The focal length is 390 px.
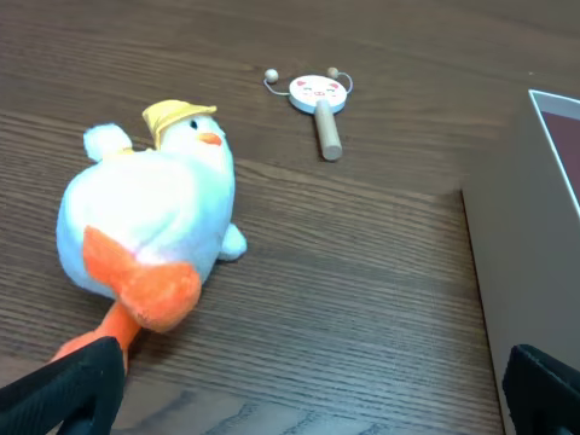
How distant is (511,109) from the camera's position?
37.7 centimetres

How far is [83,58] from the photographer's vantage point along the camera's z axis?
344mm

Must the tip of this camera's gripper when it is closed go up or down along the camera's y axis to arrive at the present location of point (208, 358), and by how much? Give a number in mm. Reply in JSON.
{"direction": "down", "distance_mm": 38}

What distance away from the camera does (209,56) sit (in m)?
0.37

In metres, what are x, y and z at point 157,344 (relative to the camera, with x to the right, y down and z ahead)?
(-0.067, 0.065, 0.206)

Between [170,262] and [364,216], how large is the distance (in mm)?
146

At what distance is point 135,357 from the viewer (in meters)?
0.20

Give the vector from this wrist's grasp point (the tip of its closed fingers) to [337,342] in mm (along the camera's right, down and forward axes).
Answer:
(21, 35, 121)

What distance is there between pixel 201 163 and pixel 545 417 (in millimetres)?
171

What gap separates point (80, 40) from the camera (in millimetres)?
360

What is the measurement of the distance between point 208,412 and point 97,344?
4.68 inches

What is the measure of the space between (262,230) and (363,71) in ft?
0.72

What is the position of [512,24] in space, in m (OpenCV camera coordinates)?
(0.298, -0.258, 0.499)

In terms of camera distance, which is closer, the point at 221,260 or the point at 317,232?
the point at 221,260

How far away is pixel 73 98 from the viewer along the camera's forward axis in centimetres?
31.3

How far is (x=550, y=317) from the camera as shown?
0.17 metres

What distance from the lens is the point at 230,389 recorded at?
19.6 cm

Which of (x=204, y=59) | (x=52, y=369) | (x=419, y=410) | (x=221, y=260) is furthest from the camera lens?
(x=204, y=59)

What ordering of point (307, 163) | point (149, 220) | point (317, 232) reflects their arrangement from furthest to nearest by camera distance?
point (307, 163)
point (317, 232)
point (149, 220)

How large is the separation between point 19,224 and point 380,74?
1.061ft

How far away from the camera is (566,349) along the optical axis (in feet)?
0.53

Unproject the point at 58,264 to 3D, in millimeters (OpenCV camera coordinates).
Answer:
(-129, 26, 228)

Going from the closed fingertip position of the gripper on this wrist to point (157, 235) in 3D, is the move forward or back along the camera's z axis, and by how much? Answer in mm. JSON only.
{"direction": "forward", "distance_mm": 75}

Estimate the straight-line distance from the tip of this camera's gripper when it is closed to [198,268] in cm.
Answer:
10.5

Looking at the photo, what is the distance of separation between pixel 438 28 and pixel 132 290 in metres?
0.47

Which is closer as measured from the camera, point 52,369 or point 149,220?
point 52,369
